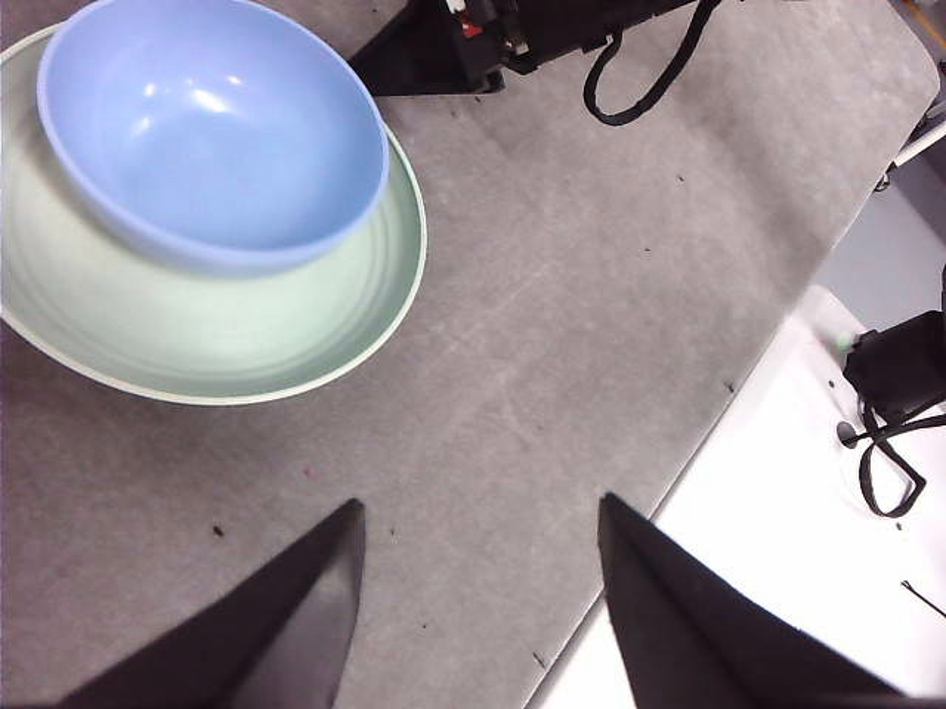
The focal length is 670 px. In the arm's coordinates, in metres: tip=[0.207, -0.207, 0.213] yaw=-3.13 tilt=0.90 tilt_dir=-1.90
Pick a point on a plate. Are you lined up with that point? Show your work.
Plate: at (155, 331)
Spot straight below the gripper: (309, 620)
Gap right in the image ≈ -0.080 m
Gap up in the image ≈ 0.107 m
Image right, in the arm's axes = (cos(yaw), sin(yaw)) = (cos(-3.13), sin(-3.13)) = (-1.000, -0.012)
Image up, in the arm's axes = (-sin(yaw), cos(yaw)) = (0.012, -1.000)
Move = gap right × image right + gap up × image up = -0.080 × (-1.000, -0.012) + 0.107 × (0.012, -1.000) = (0.081, -0.106) m
New position = tip + move = (0.207, -0.207) + (0.081, -0.106) = (0.288, -0.313) m
Distance to move = √(0.081² + (-0.106)²) = 0.133 m
Lined up (within 0.02 m)? 0.133 ≥ 0.02, so no
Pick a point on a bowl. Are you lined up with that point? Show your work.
Bowl: at (218, 136)
Spot straight below the gripper: (309, 620)
Gap right in the image ≈ -0.074 m
Gap up in the image ≈ 0.206 m
Image right, in the arm's axes = (cos(yaw), sin(yaw)) = (cos(-3.13), sin(-3.13)) = (-1.000, -0.012)
Image up, in the arm's axes = (-sin(yaw), cos(yaw)) = (0.012, -1.000)
Move = gap right × image right + gap up × image up = -0.074 × (-1.000, -0.012) + 0.206 × (0.012, -1.000) = (0.076, -0.205) m
New position = tip + move = (0.207, -0.207) + (0.076, -0.205) = (0.283, -0.412) m
Distance to move = √(0.076² + (-0.205)²) = 0.219 m
Lined up (within 0.02 m)? 0.219 ≥ 0.02, so no
